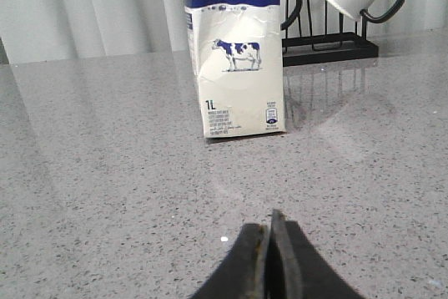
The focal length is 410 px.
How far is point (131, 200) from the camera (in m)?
0.287
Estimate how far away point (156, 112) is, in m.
0.451
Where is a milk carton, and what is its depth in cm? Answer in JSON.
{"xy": [232, 8], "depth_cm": 31.8}
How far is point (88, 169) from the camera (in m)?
0.335
